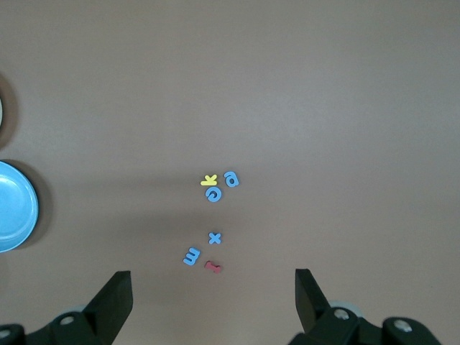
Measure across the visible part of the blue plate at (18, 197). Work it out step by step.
Real span ~ 15.6 cm
Opposite edges: (19, 171), (19, 245)
Span in the image = 245 - 171 = 74 px
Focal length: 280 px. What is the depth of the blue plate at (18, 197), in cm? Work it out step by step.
Distance from the camera = focal length * real span / span in the image = 280 * 15.6 / 74 = 59.0 cm
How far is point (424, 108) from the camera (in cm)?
56.3
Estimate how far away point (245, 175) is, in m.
0.584
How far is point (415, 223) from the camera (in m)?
0.587
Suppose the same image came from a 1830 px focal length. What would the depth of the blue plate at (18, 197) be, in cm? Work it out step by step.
Distance from the camera = focal length * real span / span in the image = 1830 * 15.6 / 74 = 385.8 cm
